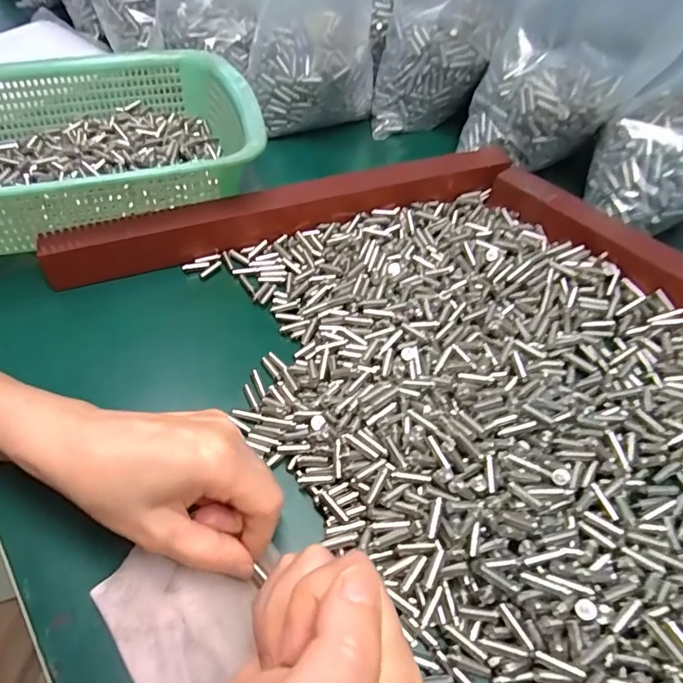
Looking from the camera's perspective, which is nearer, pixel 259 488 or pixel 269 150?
pixel 259 488

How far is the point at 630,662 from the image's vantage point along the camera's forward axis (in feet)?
0.78

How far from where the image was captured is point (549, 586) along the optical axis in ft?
0.82

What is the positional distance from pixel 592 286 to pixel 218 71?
1.230 ft

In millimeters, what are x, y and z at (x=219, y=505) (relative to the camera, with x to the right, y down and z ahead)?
(-63, 82, 236)

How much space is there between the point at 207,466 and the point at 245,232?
0.23m

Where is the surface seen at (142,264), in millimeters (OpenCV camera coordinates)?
(-160, -62, 359)

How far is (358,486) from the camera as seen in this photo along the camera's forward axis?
267 millimetres

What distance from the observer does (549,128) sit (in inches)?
17.31

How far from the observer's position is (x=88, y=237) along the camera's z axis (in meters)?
0.33

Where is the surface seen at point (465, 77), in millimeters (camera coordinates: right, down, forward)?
(116, -260, 484)

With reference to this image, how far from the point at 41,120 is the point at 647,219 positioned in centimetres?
55.6

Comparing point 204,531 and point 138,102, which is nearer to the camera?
point 204,531

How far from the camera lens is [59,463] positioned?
0.20 m

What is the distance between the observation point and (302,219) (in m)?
0.40

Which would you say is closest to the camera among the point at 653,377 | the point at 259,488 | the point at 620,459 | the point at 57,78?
the point at 259,488

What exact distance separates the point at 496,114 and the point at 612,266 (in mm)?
175

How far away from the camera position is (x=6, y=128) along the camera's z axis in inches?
16.77

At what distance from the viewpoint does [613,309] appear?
0.38 metres

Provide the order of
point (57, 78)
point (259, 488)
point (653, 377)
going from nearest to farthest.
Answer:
point (259, 488) → point (653, 377) → point (57, 78)

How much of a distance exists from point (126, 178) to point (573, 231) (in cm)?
34.3

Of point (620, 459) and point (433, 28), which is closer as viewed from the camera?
point (620, 459)

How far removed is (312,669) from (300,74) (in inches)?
18.64
